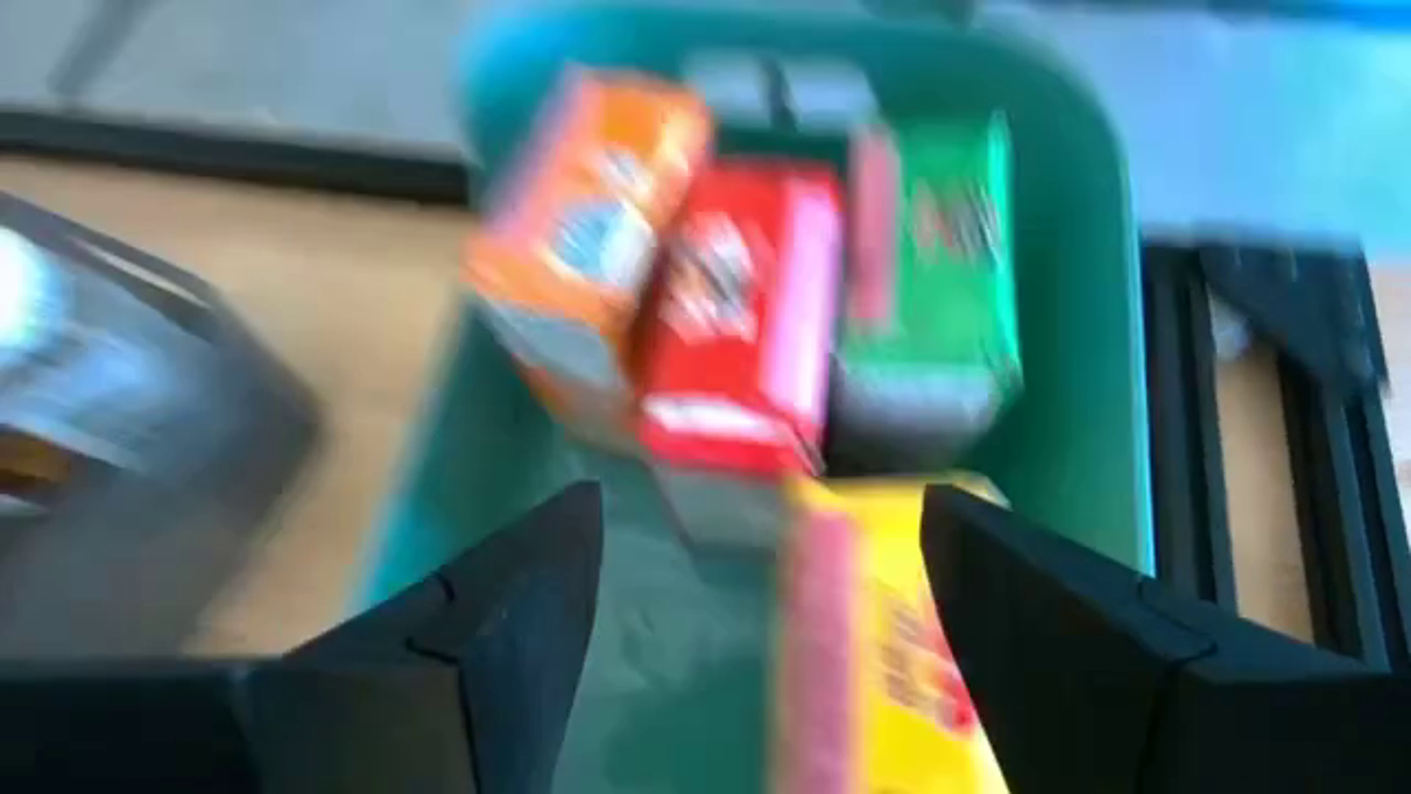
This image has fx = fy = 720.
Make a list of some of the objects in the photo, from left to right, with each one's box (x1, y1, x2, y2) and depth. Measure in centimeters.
- black metal rail: [0, 104, 476, 207]; 32.9 cm
- green plastic bin: [357, 4, 1153, 794]; 24.3 cm
- orange box: [465, 68, 712, 406]; 17.0 cm
- red box: [639, 161, 842, 545]; 15.2 cm
- green box: [829, 115, 1021, 474]; 15.3 cm

